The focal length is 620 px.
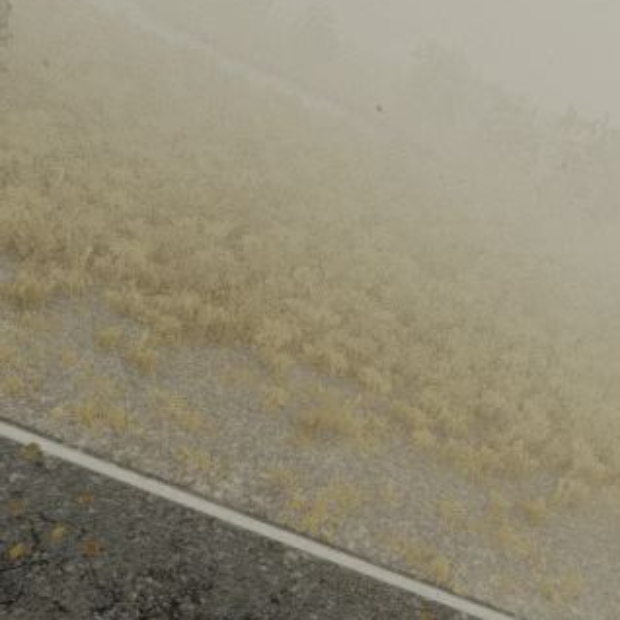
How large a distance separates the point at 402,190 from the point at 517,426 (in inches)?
421

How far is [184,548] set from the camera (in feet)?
18.6

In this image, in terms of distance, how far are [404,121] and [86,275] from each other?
2168cm

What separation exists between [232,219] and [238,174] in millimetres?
3917

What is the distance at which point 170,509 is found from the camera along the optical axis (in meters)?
6.06

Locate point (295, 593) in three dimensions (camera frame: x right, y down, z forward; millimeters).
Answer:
(-132, 2610, 5492)

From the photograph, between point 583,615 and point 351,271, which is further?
point 351,271

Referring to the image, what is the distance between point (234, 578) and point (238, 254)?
712 centimetres

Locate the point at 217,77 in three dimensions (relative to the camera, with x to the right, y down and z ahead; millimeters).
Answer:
(-2703, -7179, 21917)

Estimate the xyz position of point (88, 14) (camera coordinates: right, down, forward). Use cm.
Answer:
(-687, -929, 2339)

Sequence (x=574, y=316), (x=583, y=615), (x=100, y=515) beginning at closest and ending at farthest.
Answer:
1. (x=100, y=515)
2. (x=583, y=615)
3. (x=574, y=316)

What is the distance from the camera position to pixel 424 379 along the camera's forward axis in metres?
9.85

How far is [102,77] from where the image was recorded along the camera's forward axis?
1809 centimetres

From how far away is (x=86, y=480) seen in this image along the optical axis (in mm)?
6132

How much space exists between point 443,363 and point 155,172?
682 centimetres

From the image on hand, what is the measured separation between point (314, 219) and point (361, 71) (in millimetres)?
22241

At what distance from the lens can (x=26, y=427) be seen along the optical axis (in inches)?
262

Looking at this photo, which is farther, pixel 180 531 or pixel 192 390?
pixel 192 390

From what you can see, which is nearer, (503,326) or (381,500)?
(381,500)

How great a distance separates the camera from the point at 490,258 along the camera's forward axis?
49.2 feet

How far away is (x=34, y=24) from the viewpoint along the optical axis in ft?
67.7

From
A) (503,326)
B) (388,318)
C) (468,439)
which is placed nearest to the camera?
(468,439)

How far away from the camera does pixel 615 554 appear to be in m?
7.39
